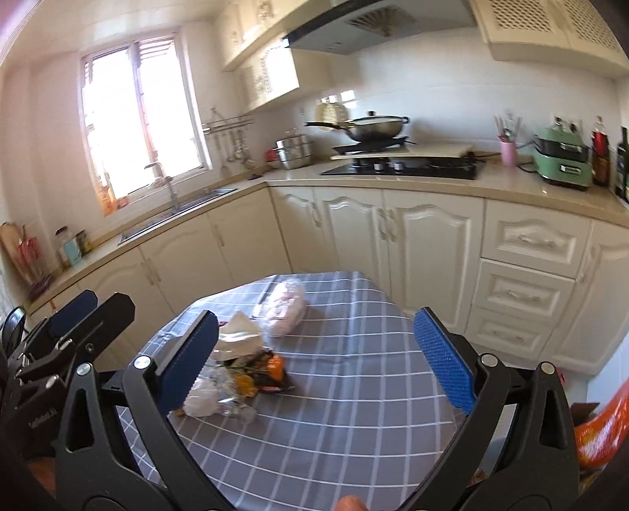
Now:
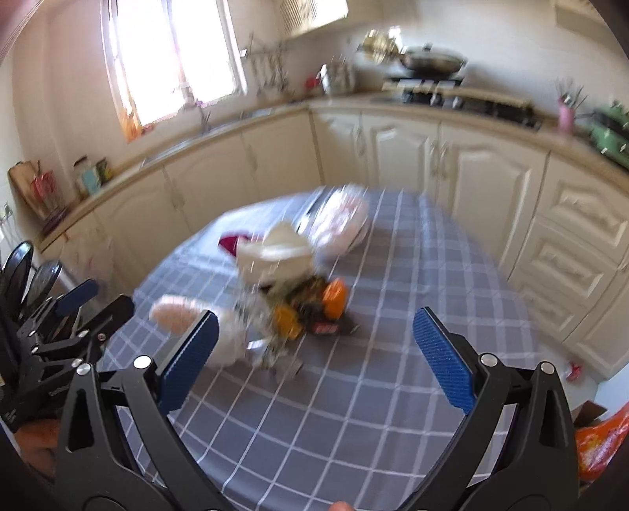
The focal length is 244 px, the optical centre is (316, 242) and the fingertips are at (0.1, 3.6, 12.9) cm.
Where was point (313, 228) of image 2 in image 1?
[262, 316]
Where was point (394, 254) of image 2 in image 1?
[325, 331]
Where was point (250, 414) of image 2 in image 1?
[225, 447]
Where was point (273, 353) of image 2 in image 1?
[237, 406]
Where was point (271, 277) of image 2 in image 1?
[232, 354]
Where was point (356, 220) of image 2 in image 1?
[294, 308]
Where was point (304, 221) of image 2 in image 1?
[256, 310]
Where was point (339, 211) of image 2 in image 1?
[280, 302]
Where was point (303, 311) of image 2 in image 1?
[256, 378]
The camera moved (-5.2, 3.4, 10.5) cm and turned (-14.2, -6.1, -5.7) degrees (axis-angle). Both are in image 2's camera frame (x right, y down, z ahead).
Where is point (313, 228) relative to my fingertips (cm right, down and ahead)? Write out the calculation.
Match in image 1: (262, 316)
Lens distortion: too large to triangulate
Depth by eye ≈ 33.6 cm
Right of the camera = (x - centre x) × depth / focal length = (313 - 316) × 33.6 / 244 = -0.4 cm
Down from the camera = (y - centre y) × depth / focal length = (228 - 242) × 33.6 / 244 = -1.9 cm
From the fingertips = (right, down, depth) - fingertips = (-0.4, -1.9, 33.6) - (0.1, 3.6, 12.9) = (-0.5, -5.5, 20.7) cm
If I closed now, would that point be between the fingertips? no
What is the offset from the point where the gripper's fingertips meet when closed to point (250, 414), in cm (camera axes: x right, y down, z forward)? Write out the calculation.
Match in image 1: (225, 447)
Lens distortion: too large to triangulate
Depth by eye ≈ 17.1 cm
Right of the camera ≈ -5.9 cm
Down from the camera ≈ 15.3 cm
From the fingertips = (right, down, depth) - fingertips = (-5.9, 15.3, 17.1) - (0.1, 3.6, 12.9) = (-6.0, 11.7, 4.2) cm
If I closed now, would that point be between the fingertips? no
